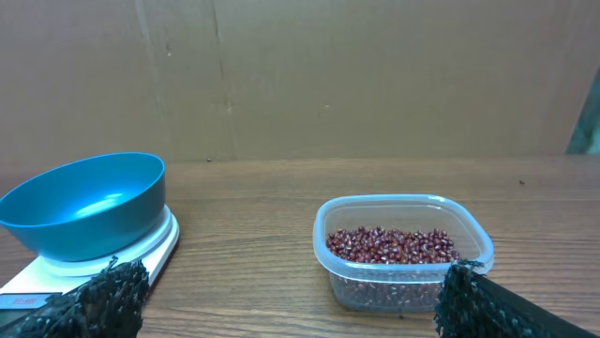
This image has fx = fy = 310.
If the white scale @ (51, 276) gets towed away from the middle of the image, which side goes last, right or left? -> right
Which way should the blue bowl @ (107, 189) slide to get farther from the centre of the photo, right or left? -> left
